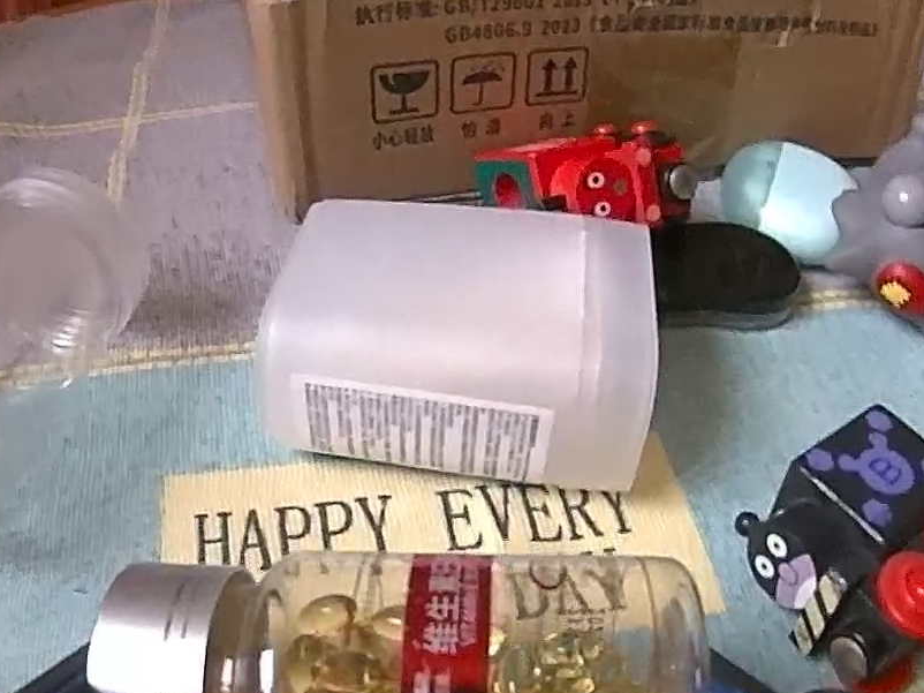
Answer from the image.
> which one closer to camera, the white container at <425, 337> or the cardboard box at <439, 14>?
the white container
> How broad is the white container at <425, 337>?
3.2in
